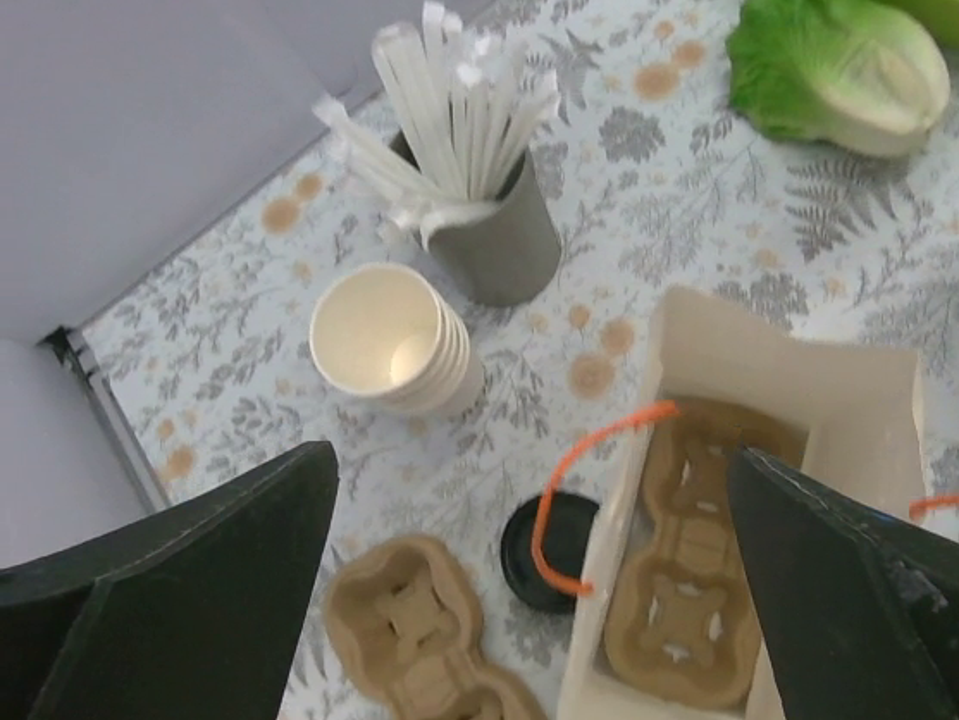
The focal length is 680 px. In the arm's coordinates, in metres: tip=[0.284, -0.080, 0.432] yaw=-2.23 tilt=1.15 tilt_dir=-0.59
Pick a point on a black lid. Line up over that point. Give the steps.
Black lid: at (572, 510)
Going straight down, the gripper lands at: (622, 537)
Gap right in the image ≈ -0.037 m
Gap up in the image ≈ 0.020 m
Image right, in the arm's axes = (cos(yaw), sin(yaw)) = (cos(-2.23), sin(-2.23)) = (-0.612, -0.790)
Image up, in the arm's axes = (-sin(yaw), cos(yaw)) = (0.790, -0.612)
Move = gap right · image right + gap up · image up = -0.037 · (-0.612, -0.790) + 0.020 · (0.790, -0.612) = (0.038, 0.017) m
Target = tip + move = (0.284, -0.080) + (0.038, 0.017) = (0.322, -0.063) m
Distance to move = √(0.038² + 0.017²) = 0.042 m
Lined up before the move (within 0.02 m)? 0.042 ≥ 0.02, so no
